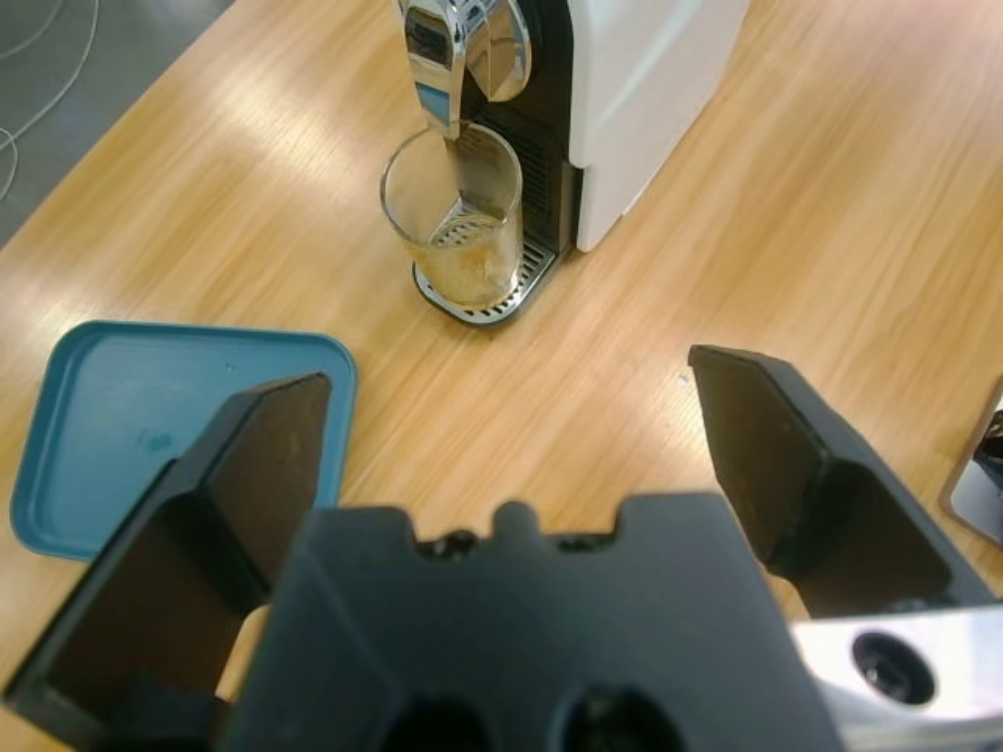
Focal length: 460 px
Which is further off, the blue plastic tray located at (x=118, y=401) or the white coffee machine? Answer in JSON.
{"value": "blue plastic tray"}

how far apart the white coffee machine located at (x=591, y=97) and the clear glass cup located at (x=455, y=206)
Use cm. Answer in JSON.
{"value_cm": 14.4}

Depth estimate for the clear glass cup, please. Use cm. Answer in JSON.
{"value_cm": 31.5}

